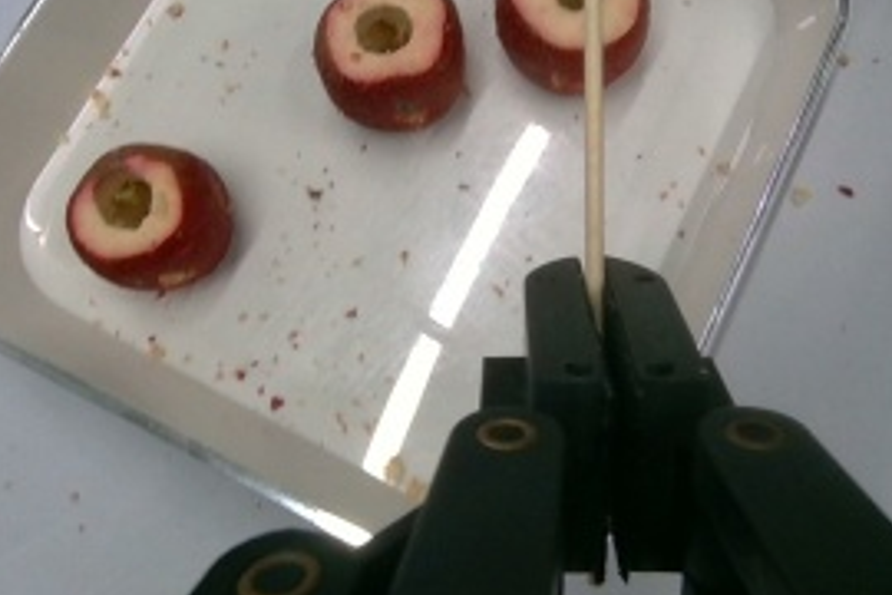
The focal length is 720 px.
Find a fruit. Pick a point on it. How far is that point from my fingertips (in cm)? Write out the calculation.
Where the fingertips would meet: at (581, 318), depth ≈ 11.2 cm
Fruit: at (391, 54), depth ≈ 13.5 cm
Forward = object depth − fingertip depth = 13.5 − 11.2 = 2.3 cm
Right of the fingertips ≈ -3.4 cm
Down from the fingertips ≈ -4.8 cm
Straight-line distance = √(forward² + right² + down²) = √(2.3² + (-3.4)² + (-4.8)²) = 6.3 cm
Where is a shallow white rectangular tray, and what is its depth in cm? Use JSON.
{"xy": [298, 368], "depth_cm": 14.3}
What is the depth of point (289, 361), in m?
0.143
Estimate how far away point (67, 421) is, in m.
0.146
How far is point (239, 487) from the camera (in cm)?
14.2
